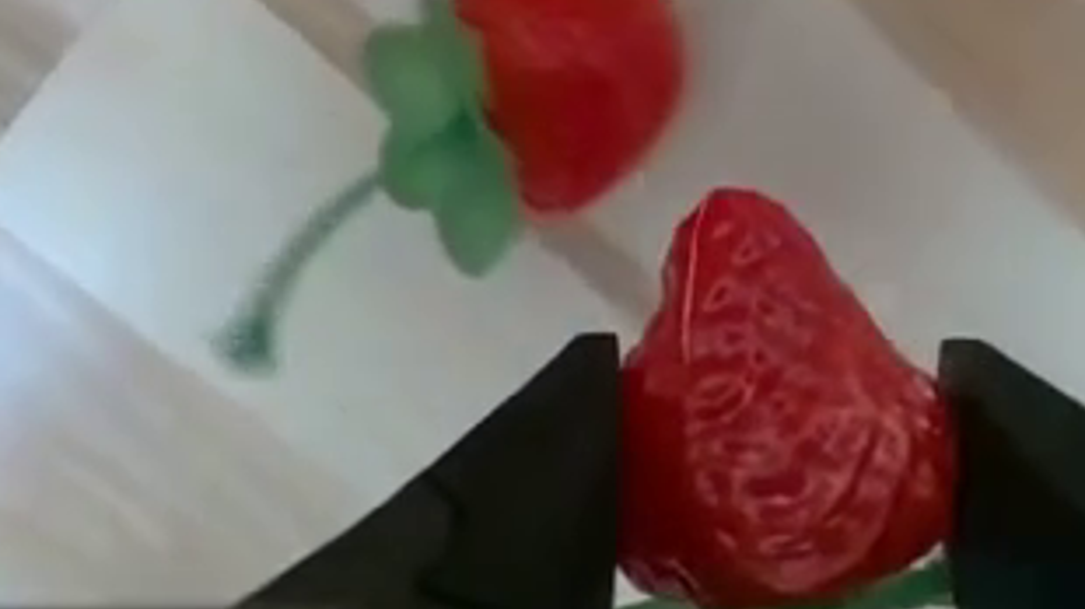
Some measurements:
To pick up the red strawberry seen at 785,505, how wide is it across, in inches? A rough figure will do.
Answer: 1 in
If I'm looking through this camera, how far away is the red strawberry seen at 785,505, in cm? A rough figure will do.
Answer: 9 cm
